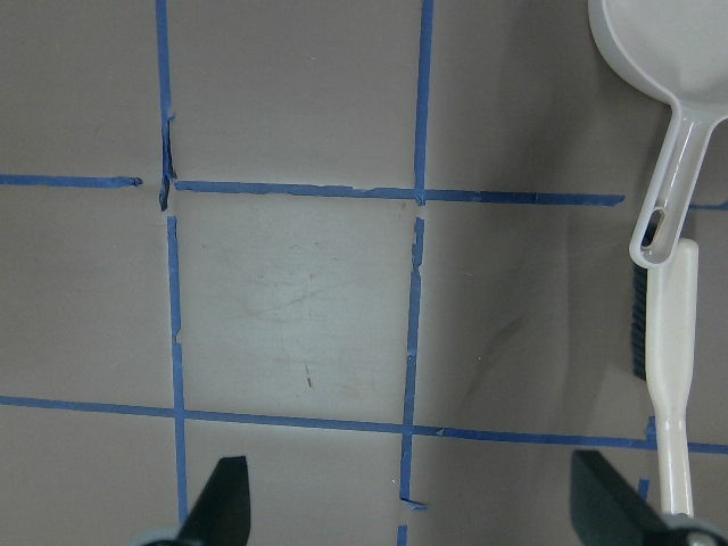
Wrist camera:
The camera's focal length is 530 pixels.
Input: Work out how far the spot at <127, 350> is from the camera's viewpoint. (in m)
Output: 0.542
Input: Quick one: the spot at <470, 402> or the spot at <602, 522>, which is farther out from the camera?
Output: spot at <470, 402>
Input: What is the distance between the spot at <165, 126> and the spot at <602, 522>, measured point to point (m)?
Output: 0.473
Input: What's the distance to the spot at <346, 189> from the camera position (m)?
Output: 0.482
Input: From the camera's point of view, is the spot at <165, 126> or the spot at <129, 443> farther away?
Output: spot at <129, 443>
